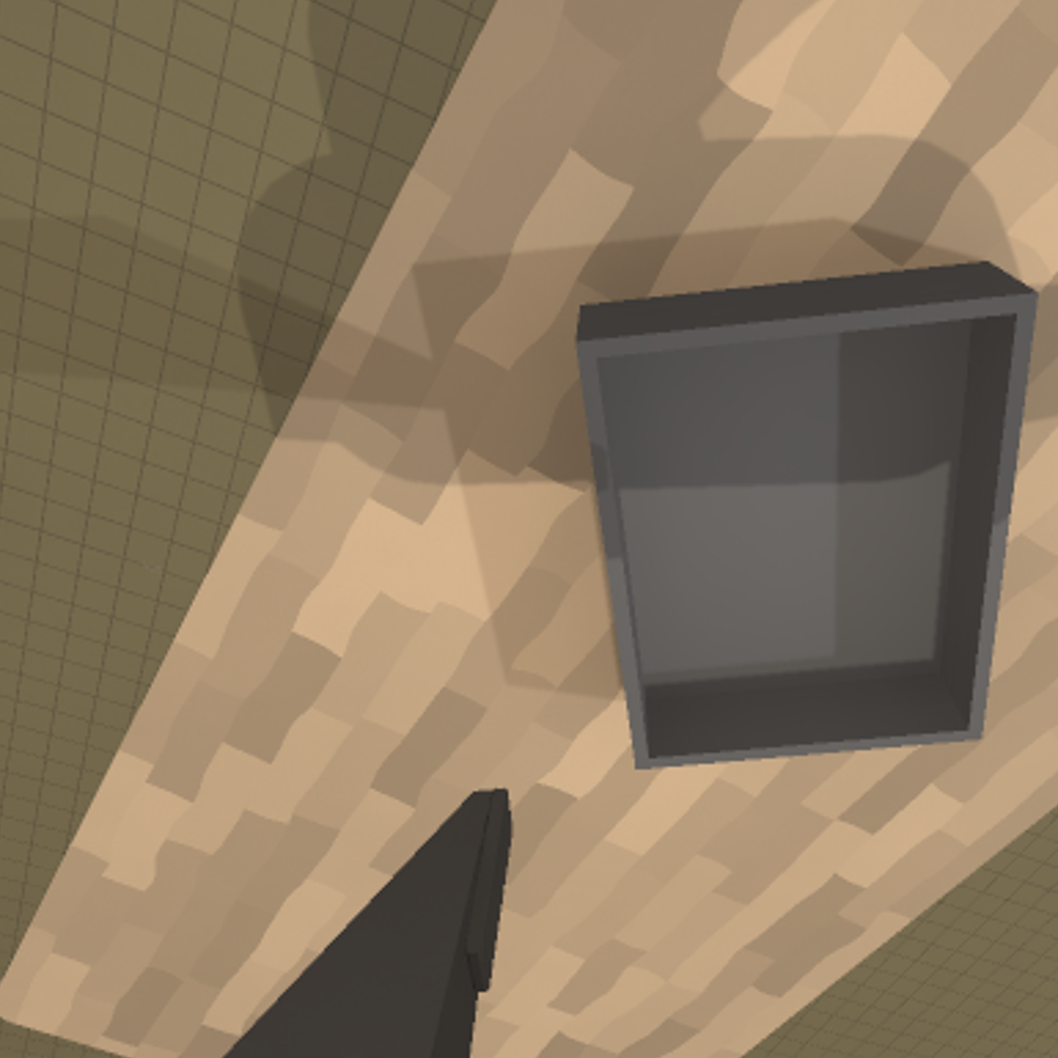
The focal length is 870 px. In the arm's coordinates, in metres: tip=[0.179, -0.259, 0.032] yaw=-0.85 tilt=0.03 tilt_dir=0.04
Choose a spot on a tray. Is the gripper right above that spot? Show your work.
Tray: pixel (806, 507)
Spot straight below the gripper: (767, 516)
Offset right in the image: about 0.008 m
Offset up in the image: about 0.002 m
Image right, in the arm's axes = (cos(yaw), sin(yaw)) = (cos(-0.85), sin(-0.85)) = (0.660, -0.751)
Image up, in the arm's axes = (-sin(yaw), cos(yaw)) = (0.751, 0.660)
Move = offset right * image right + offset up * image up = 0.008 * (0.660, -0.751) + 0.002 * (0.751, 0.660) = (0.007, -0.005) m
Goal = tip + move = (0.179, -0.259) + (0.007, -0.005) = (0.186, -0.264) m
Length of the move = sqrt(0.007^2 + (-0.005)^2) = 0.009 m
Lined up (within 0.02 m)? 0.009 < 0.02, so yes
